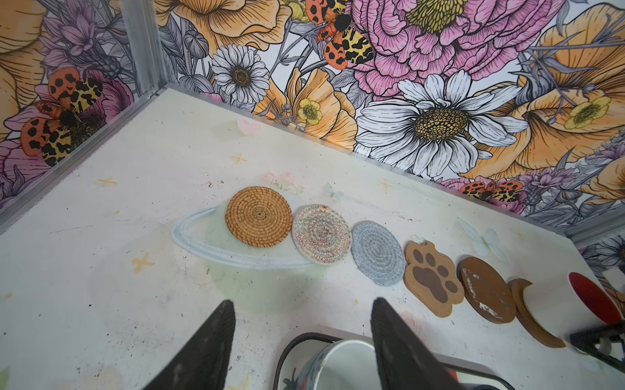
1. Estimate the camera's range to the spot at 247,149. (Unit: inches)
17.5 in
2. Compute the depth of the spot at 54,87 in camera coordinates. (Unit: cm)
32.2 cm
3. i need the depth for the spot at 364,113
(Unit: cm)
49.8 cm
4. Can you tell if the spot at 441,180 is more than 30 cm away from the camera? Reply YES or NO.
YES
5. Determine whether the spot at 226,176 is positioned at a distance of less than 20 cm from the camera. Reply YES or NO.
NO
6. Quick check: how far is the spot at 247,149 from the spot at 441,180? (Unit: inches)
20.3 in
